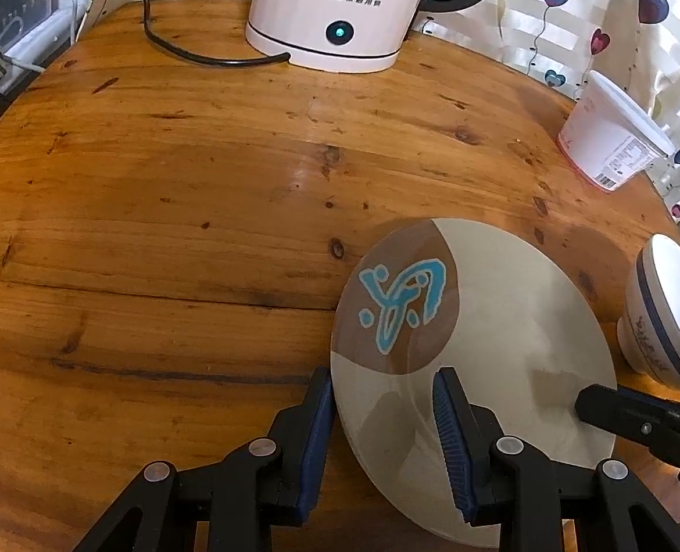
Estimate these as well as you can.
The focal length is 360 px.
**Question:** What distance separates the point at (174,189) from the camera? Report lengths in inches. Return JSON.
**Answer:** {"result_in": 6.4}

**Question:** Would you say the point at (446,376) or the point at (586,321) is farther from the camera? Return JSON.
**Answer:** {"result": "point at (586,321)"}

**Question:** Need the closer of the point at (555,106) and the point at (252,114) to the camera. Return JSON.
**Answer:** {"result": "point at (252,114)"}

**Question:** How much distance lies between the point at (446,376) and the point at (555,106), point to point? Report lengths in inches. Return JSON.
**Answer:** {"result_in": 17.3}

**Question:** Is it the point at (361,381) or the point at (507,194) that's closer to the camera? Return JSON.
**Answer:** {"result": "point at (361,381)"}

**Question:** How far is it from the point at (361,381) over to the point at (252,114)? Report lengths in inches. Return JSON.
**Answer:** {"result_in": 6.8}

